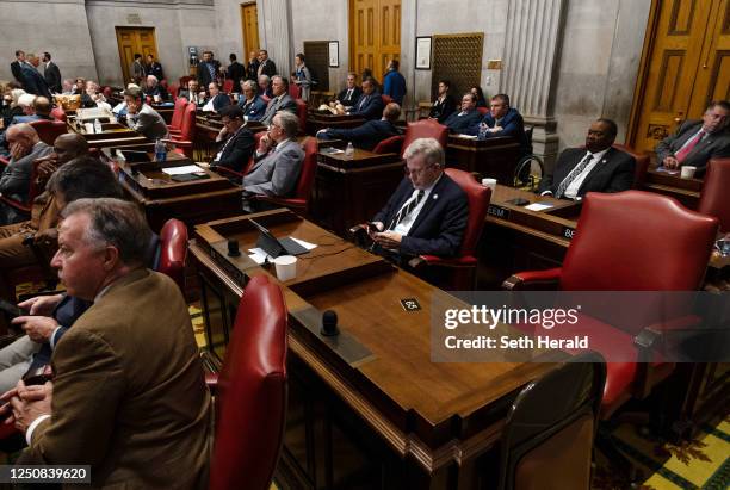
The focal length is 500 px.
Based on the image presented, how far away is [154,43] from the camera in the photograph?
14625mm

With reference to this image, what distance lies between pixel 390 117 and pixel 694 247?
3984 mm

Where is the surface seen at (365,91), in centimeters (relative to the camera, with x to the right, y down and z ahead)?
(1, -243, 789)

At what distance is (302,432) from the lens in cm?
180

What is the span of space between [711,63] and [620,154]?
2.95m

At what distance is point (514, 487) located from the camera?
4.09 feet

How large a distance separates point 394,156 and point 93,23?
12.7m

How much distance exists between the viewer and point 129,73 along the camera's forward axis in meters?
14.4

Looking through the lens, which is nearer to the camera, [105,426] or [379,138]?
[105,426]

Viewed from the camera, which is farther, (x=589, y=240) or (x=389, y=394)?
(x=589, y=240)

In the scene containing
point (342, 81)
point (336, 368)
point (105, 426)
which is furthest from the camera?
point (342, 81)

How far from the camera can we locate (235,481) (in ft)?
3.76

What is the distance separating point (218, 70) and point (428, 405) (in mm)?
13983

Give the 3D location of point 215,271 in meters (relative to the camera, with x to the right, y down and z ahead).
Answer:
(-0.68, 0.12, 2.28)

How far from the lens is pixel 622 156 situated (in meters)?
3.44

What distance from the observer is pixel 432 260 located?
8.48 ft

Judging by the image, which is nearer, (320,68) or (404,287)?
(404,287)

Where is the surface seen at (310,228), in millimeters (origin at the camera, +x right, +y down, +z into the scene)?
(-294, -91, 2711)

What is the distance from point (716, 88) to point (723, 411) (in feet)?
14.0

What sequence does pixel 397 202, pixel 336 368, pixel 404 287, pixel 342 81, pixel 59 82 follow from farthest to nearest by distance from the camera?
1. pixel 59 82
2. pixel 342 81
3. pixel 397 202
4. pixel 404 287
5. pixel 336 368

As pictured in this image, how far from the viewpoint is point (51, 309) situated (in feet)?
7.16

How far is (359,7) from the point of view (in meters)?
9.66

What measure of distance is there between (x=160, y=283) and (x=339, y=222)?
10.9 ft
